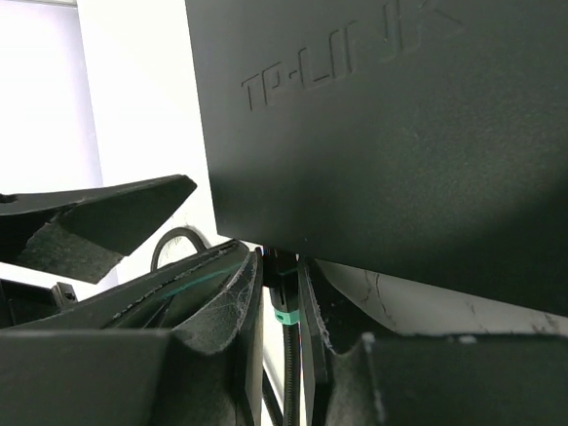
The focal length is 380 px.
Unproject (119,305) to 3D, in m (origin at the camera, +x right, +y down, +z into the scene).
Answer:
(-0.058, 0.033, 0.134)

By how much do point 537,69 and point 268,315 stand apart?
0.164 m

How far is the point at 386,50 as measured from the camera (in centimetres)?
7.3

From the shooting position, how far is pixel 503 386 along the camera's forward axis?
0.031 m

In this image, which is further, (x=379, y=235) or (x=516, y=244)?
(x=379, y=235)

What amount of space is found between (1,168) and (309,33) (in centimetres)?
69.6

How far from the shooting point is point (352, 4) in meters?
0.078

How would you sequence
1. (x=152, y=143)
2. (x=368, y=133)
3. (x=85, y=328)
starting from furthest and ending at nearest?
(x=152, y=143) > (x=85, y=328) > (x=368, y=133)

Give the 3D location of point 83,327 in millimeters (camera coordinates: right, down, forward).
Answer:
(-66, 38, 126)

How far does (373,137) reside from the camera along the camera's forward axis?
0.079m

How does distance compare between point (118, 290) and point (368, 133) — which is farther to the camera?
point (118, 290)

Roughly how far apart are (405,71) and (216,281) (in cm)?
12.1

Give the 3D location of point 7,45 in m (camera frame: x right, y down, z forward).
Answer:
(-0.426, -0.258, 0.581)

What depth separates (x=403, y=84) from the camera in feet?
0.232

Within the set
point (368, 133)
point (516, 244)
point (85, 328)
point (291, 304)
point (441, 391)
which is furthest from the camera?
point (291, 304)

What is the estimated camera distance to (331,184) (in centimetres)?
9.3

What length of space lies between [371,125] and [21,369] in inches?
2.74

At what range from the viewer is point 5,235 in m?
0.158

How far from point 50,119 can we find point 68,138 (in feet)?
0.133

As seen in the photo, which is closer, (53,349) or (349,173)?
(53,349)

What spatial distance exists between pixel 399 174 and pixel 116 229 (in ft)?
0.518

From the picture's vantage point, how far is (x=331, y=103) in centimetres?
8.8

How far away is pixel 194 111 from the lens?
0.233 metres
